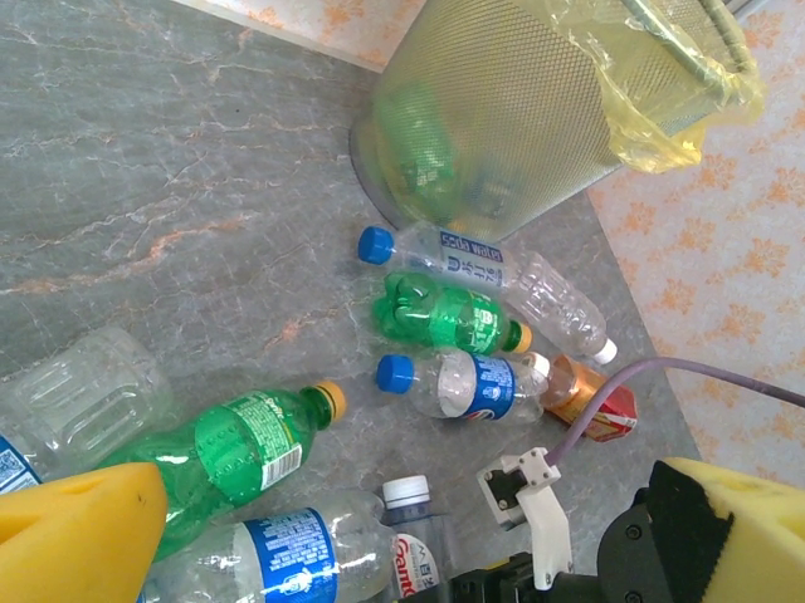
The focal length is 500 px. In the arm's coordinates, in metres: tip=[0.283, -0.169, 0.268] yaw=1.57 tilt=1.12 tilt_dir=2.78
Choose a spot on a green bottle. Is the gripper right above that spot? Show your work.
Green bottle: pixel (224, 457)
Going straight down, the gripper lands at: (139, 560)
Error right in the image ≈ 0.020 m
Error up in the image ≈ 0.047 m
Image right, in the arm's axes = (cos(yaw), sin(yaw)) = (cos(1.57), sin(1.57)) = (0.001, 1.000)
Image up, in the arm's axes = (-sin(yaw), cos(yaw)) = (-1.000, 0.001)
Move = error right · image right + error up · image up = 0.020 · (0.001, 1.000) + 0.047 · (-1.000, 0.001) = (-0.047, 0.020) m
New position = tip + move = (0.283, -0.169) + (-0.047, 0.020) = (0.236, -0.149) m
Length of the move = √((-0.047)² + 0.020²) = 0.051 m
Lined up (within 0.02 m)? 0.051 ≥ 0.02, so no
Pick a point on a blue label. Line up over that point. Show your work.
Blue label: pixel (292, 543)
Going straight down, the gripper lands at: (139, 560)
Error right in the image ≈ 0.066 m
Error up in the image ≈ 0.008 m
Image right, in the arm's axes = (cos(yaw), sin(yaw)) = (cos(1.57), sin(1.57)) = (0.001, 1.000)
Image up, in the arm's axes = (-sin(yaw), cos(yaw)) = (-1.000, 0.001)
Move = error right · image right + error up · image up = 0.066 · (0.001, 1.000) + 0.008 · (-1.000, 0.001) = (-0.008, 0.066) m
New position = tip + move = (0.283, -0.169) + (-0.008, 0.066) = (0.275, -0.103) m
Length of the move = √((-0.008)² + 0.066²) = 0.066 m
Lined up before the move (within 0.02 m)? 0.066 ≥ 0.02, so no
